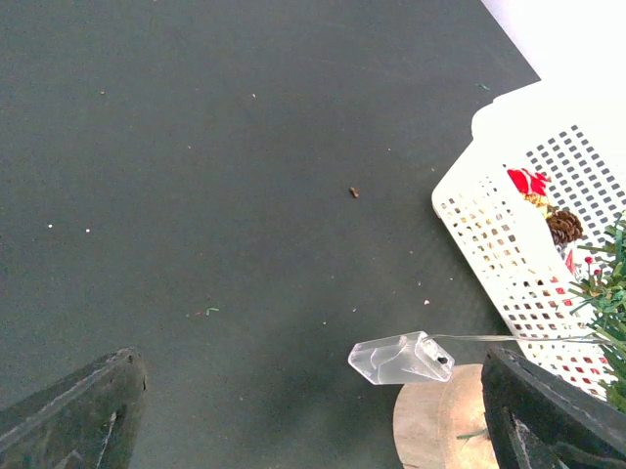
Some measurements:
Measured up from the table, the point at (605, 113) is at 10.3 centimetres.
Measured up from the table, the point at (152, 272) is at 0.0 centimetres.
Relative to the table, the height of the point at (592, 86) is 10.8 centimetres.
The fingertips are 17.7 centimetres off the table.
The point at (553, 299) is 7.8 centimetres above the table.
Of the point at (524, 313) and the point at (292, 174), the point at (524, 313) is higher.
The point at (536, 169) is 1.7 centimetres above the table.
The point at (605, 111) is 10.4 centimetres above the table.
